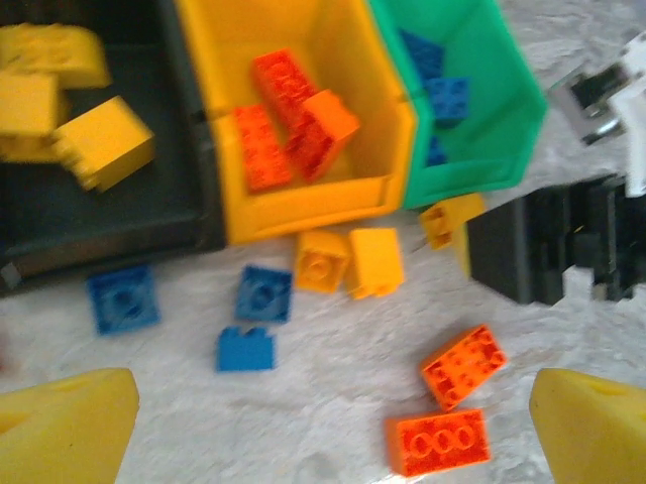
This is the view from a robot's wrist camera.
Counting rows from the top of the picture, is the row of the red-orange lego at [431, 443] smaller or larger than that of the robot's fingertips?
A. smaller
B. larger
B. larger

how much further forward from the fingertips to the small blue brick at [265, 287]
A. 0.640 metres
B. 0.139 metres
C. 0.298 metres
B. 0.139 metres

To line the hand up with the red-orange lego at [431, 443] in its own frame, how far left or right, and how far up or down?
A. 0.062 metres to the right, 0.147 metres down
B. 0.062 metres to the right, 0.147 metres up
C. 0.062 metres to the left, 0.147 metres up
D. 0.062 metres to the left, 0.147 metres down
A. 0.062 metres to the right, 0.147 metres down

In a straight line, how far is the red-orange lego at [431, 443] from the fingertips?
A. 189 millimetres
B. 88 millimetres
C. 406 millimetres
A. 189 millimetres

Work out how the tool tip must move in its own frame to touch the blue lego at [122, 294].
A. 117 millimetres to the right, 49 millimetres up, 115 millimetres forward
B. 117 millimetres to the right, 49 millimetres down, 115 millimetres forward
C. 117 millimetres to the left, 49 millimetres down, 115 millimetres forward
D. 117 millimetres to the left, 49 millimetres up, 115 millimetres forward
C. 117 millimetres to the left, 49 millimetres down, 115 millimetres forward

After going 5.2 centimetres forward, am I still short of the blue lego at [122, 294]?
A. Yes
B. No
A. Yes

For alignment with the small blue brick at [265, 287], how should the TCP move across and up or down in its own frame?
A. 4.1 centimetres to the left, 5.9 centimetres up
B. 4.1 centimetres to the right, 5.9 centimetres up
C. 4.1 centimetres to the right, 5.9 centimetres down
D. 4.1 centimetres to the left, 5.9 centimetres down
D. 4.1 centimetres to the left, 5.9 centimetres down

